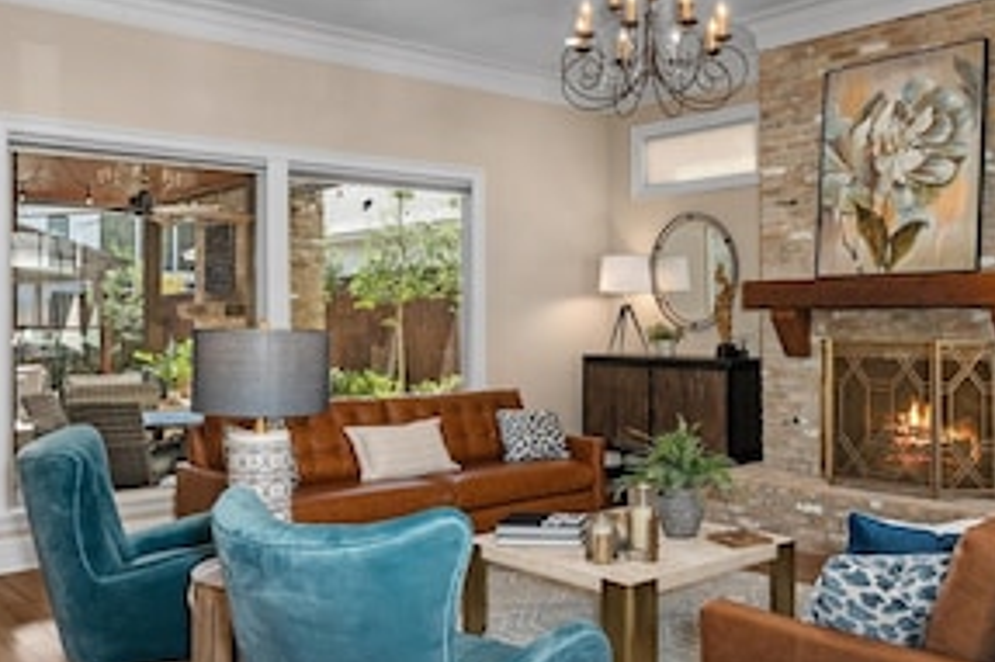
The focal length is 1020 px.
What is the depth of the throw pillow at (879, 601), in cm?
242.4
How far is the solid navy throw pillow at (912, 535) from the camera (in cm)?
263.7
